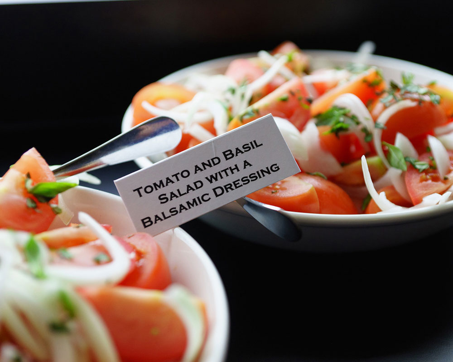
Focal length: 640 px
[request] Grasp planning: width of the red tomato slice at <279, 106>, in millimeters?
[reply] 31 mm
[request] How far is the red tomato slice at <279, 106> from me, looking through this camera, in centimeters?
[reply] 41.6 cm
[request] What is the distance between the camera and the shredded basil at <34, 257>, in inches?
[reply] 10.5 in
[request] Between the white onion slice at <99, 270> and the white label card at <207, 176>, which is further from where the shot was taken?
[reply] The white label card
